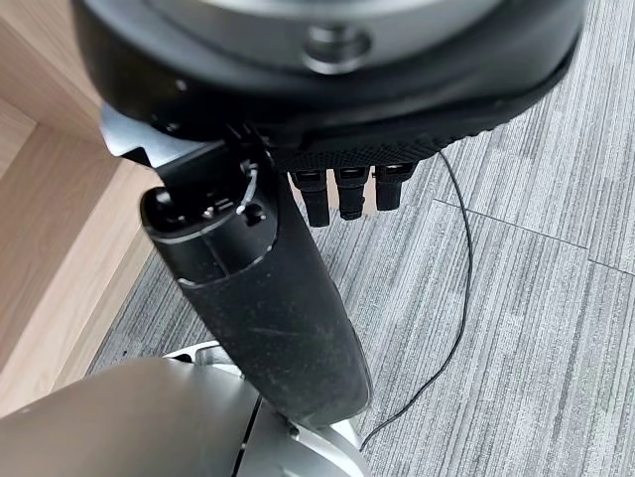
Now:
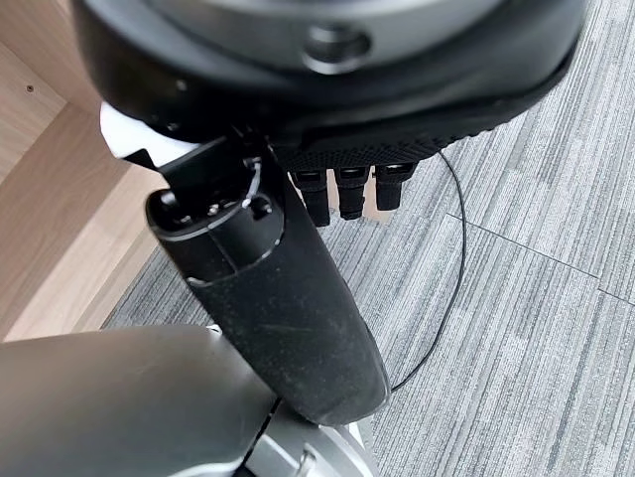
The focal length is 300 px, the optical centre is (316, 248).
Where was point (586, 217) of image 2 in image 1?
[571, 189]
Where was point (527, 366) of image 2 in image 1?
[524, 342]
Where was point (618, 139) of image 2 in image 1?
[597, 107]
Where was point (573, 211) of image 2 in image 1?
[558, 184]
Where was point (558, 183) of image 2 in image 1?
[541, 157]
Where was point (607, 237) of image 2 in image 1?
[593, 207]
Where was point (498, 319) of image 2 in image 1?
[493, 299]
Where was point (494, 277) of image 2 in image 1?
[486, 258]
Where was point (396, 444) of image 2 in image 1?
[404, 431]
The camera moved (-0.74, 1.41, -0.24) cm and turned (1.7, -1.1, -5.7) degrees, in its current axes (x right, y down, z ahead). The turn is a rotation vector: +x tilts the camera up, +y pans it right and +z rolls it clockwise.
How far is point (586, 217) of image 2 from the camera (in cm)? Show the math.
In image 1: (571, 189)
Lens distortion: small
Without the rotation = (571, 189) rotated by (-1.7, 1.1, 5.7) degrees = (584, 223)
Disparity in y = 223 - 217 = 6 px, too small to triangulate
Estimated depth ≈ 62.8 cm
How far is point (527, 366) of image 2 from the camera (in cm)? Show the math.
In image 1: (524, 342)
Lens distortion: small
Without the rotation = (524, 342) rotated by (-1.7, 1.1, 5.7) degrees = (524, 374)
Disparity in y = 374 - 366 = 8 px, too small to triangulate
Estimated depth ≈ 56.4 cm
